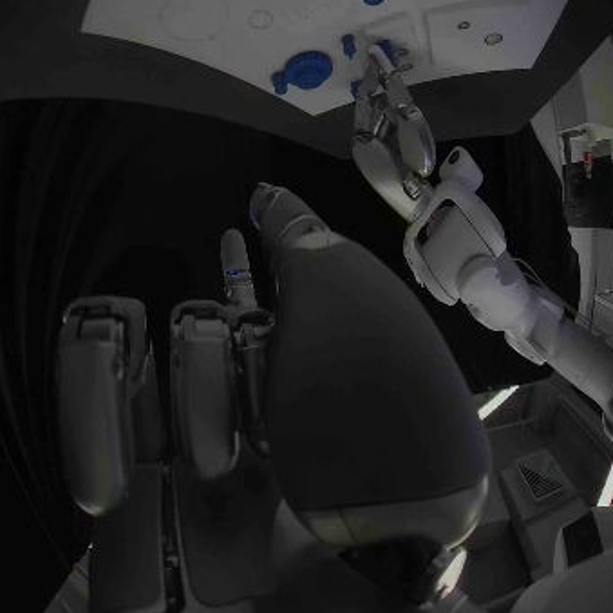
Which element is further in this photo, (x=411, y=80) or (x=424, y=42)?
(x=411, y=80)

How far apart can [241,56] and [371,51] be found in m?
0.147

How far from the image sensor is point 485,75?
0.796ft

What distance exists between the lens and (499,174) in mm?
933

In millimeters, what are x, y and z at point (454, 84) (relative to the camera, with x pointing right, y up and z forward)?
(250, 287, 287)

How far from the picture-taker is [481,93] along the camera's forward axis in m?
0.300

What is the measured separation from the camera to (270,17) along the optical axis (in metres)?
0.159

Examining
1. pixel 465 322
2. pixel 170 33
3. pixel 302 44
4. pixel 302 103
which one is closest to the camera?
pixel 170 33

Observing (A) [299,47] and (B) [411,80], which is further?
(B) [411,80]

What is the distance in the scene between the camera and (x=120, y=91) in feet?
0.635

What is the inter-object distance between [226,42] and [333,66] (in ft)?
0.477

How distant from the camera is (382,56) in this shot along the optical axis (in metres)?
0.195

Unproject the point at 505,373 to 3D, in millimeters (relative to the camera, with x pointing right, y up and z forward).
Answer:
(1107, -321, 1078)

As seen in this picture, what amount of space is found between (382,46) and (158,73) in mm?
258

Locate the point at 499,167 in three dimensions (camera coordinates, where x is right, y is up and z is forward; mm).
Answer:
(999, 543, 921)

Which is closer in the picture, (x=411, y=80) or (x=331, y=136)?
(x=411, y=80)

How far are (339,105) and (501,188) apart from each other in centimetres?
112.3

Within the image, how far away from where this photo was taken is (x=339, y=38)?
20.1 centimetres

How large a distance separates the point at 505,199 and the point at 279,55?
1322 mm

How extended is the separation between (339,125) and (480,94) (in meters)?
0.310

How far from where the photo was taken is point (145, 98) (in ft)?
0.755

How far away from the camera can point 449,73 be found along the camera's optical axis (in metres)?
0.255

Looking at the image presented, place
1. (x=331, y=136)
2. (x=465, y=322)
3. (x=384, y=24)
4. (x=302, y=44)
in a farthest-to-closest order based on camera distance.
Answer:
1. (x=465, y=322)
2. (x=331, y=136)
3. (x=302, y=44)
4. (x=384, y=24)
